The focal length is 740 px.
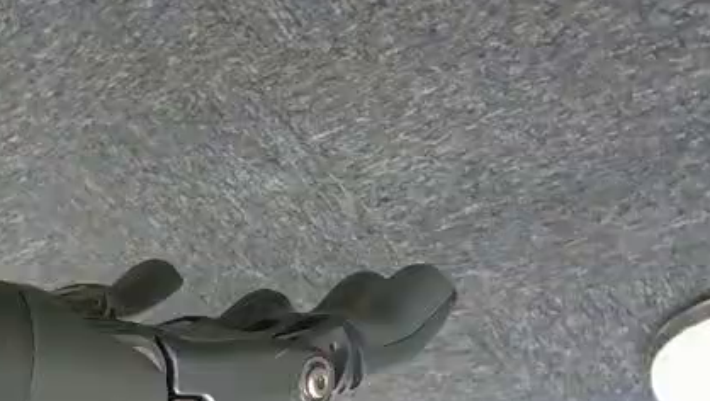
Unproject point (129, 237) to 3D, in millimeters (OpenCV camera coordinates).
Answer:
(-297, 48, 938)

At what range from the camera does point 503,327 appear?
944 millimetres

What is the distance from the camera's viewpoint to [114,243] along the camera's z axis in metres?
0.950

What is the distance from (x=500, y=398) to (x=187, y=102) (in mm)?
600

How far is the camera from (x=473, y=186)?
802mm

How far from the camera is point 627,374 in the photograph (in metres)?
0.973

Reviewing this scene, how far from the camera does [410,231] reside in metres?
0.861

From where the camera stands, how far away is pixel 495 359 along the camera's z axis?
99.2cm

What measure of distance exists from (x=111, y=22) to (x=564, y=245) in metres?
0.539

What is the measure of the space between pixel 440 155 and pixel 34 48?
44.7 centimetres

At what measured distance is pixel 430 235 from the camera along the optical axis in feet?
2.818

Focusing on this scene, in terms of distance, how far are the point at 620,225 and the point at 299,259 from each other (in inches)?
14.26

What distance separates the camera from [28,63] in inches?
30.37

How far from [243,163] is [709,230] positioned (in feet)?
1.597

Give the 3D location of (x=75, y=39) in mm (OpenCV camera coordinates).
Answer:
(-294, -169, 742)

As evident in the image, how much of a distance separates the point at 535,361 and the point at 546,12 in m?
0.493

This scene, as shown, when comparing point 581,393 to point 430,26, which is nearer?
point 430,26

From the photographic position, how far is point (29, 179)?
891 millimetres

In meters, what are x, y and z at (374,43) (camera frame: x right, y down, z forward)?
(0.016, -0.147, 0.702)
